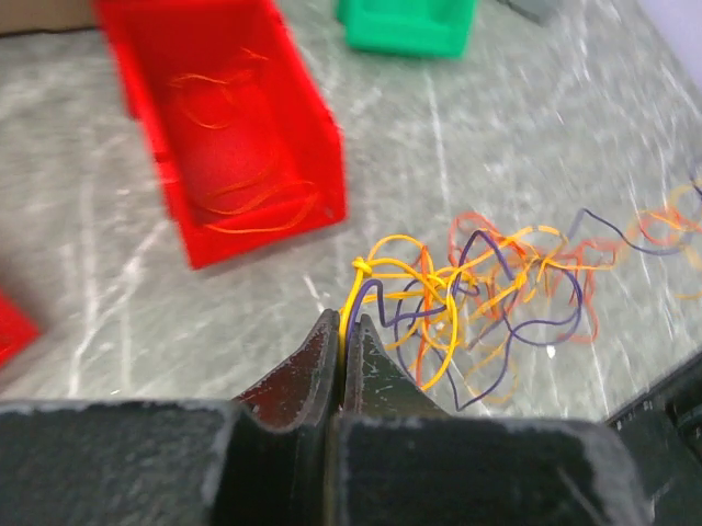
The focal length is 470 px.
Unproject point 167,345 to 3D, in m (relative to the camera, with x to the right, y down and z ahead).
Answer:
(-0.124, 0.056, 0.325)

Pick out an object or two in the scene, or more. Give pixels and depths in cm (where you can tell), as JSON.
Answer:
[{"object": "yellow cable", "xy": [354, 287]}, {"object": "knot", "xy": [477, 287], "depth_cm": 40.7}]

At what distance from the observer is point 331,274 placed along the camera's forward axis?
1.231 feet

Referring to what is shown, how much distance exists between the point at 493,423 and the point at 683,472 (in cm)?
48.9

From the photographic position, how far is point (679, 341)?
0.449 m

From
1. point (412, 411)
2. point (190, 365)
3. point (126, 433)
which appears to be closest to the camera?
point (126, 433)

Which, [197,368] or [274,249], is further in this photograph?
[274,249]

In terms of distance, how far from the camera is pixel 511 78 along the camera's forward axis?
1.676 ft

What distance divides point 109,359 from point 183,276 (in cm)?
7.2

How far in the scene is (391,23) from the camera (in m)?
0.427

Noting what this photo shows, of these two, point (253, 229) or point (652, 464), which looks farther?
point (652, 464)

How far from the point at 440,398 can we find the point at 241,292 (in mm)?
172

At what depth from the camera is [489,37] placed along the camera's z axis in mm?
523

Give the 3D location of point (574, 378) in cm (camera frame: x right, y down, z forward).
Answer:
(19.5, 10.1, 40.2)

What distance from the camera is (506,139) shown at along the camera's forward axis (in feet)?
1.563

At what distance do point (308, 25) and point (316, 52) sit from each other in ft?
0.104

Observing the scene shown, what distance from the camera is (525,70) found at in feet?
1.708

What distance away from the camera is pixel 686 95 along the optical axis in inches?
23.35
